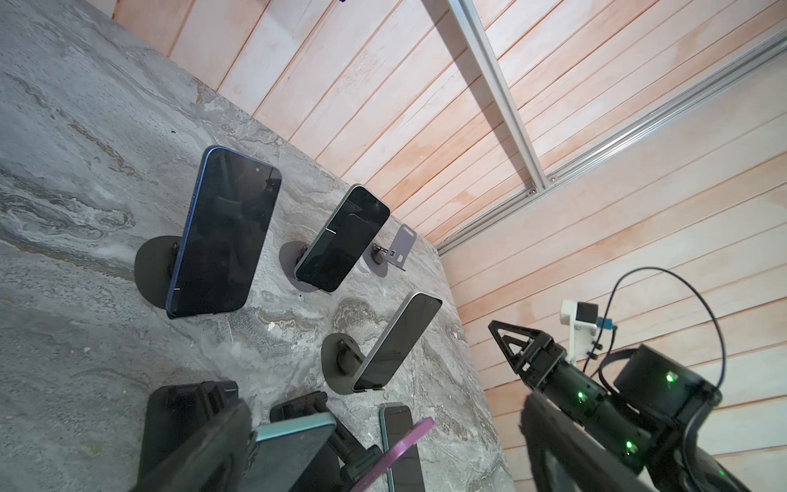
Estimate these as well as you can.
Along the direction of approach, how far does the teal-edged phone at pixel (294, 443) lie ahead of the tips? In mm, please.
35 millimetres
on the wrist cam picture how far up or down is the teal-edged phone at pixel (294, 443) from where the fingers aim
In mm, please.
down by 80 millimetres
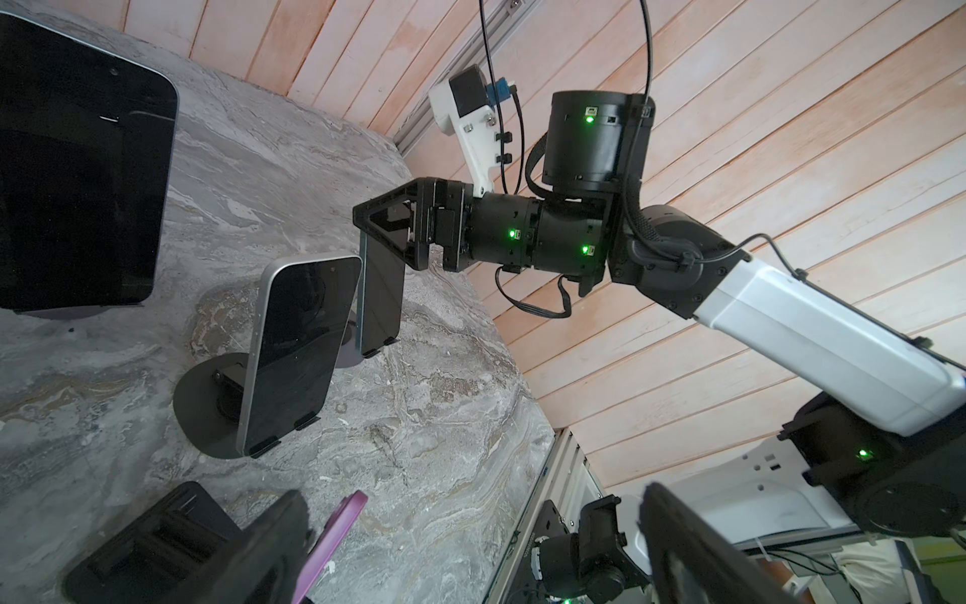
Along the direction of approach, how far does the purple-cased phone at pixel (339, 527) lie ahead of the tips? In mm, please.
36 millimetres
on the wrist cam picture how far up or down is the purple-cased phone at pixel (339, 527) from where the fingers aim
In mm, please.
down by 68 millimetres
